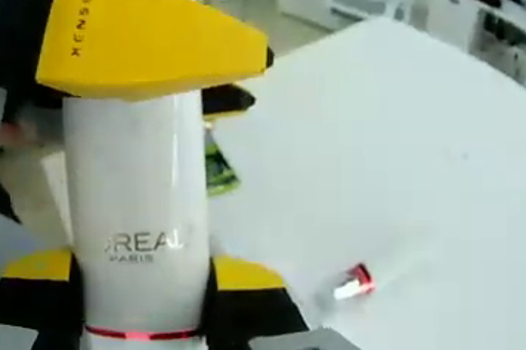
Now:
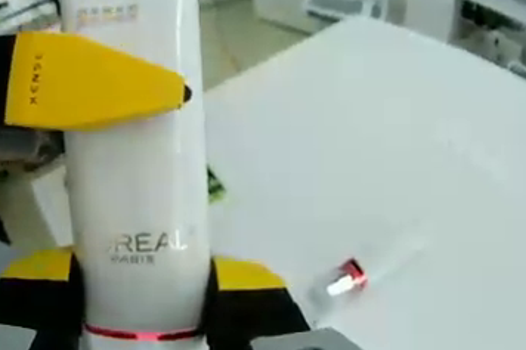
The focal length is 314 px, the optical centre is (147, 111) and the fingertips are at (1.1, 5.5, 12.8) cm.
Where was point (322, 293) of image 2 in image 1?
[328, 296]
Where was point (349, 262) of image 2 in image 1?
[357, 266]
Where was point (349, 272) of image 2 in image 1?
[357, 277]
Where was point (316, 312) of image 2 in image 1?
[319, 314]
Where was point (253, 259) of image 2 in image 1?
[254, 259]
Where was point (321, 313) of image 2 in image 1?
[324, 316]
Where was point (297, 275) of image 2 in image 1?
[302, 277]
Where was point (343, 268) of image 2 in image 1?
[351, 272]
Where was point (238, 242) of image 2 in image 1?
[245, 241]
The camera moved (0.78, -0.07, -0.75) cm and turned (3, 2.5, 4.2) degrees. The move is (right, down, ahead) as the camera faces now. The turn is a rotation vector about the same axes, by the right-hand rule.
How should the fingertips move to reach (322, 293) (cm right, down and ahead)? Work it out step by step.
Same point in image 1: (328, 296)
Lens distortion: too large to triangulate
Depth ≈ 26.3 cm
Right of the camera ≈ 19.3 cm
Down from the camera ≈ 20.0 cm
Offset = (right, down, depth) - fingertips = (19.3, 20.0, 26.3) - (1.1, 5.5, 12.8) = (18.2, 14.5, 13.5) cm
Would the fingertips close on that exact spot? no
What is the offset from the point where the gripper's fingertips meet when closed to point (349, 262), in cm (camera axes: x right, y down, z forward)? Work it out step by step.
Same point in image 1: (357, 266)
Lens distortion: too large to triangulate
Depth ≈ 25.4 cm
Right of the camera ≈ 21.4 cm
Down from the camera ≈ 16.0 cm
Offset = (right, down, depth) - fingertips = (21.4, 16.0, 25.4) - (1.1, 5.5, 12.8) = (20.3, 10.5, 12.6) cm
Would the fingertips close on that exact spot? no
